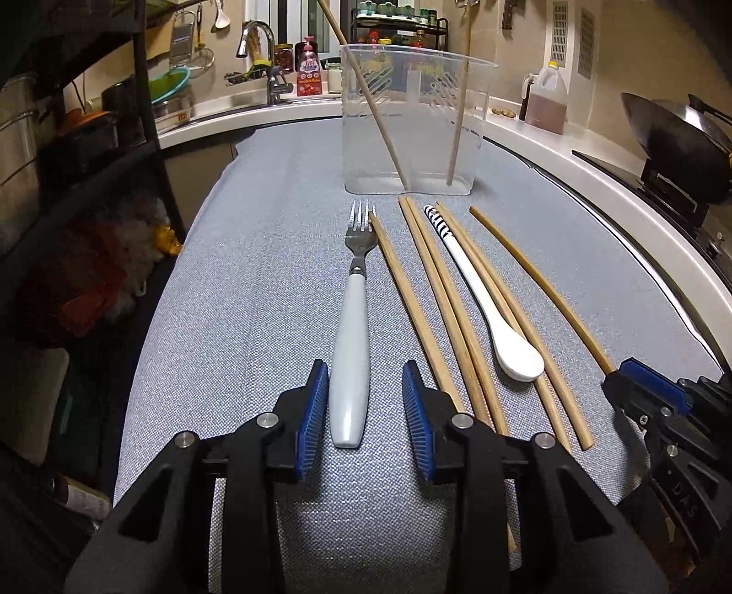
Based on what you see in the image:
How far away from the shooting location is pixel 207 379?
0.399ft

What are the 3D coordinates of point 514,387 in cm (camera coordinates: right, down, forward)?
(7.4, 4.6, 12.2)

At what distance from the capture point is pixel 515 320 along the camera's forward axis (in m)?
0.148

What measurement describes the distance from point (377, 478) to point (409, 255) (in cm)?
14.6

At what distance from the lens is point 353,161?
9.89 inches

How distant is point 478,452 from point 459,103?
11.05 inches

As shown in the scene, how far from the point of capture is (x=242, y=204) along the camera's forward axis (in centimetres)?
25.9

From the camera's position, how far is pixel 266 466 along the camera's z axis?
0.198ft

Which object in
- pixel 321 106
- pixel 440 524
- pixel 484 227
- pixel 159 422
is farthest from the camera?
pixel 321 106

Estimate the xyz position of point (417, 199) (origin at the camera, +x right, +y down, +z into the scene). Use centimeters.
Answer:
(5.1, -9.7, 26.5)

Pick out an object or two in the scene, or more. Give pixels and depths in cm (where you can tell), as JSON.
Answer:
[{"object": "grey mat", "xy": [256, 283], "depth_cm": 17.3}, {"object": "fork", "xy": [352, 357], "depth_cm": 12.7}, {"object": "clear plastic container", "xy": [414, 124]}]

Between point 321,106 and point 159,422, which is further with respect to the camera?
point 321,106

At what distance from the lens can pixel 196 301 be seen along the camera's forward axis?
0.160 meters

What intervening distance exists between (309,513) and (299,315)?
0.341 ft

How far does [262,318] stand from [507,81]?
3.392 feet

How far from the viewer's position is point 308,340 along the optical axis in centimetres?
14.3

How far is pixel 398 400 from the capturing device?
0.120 metres

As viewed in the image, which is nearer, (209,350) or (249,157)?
(209,350)
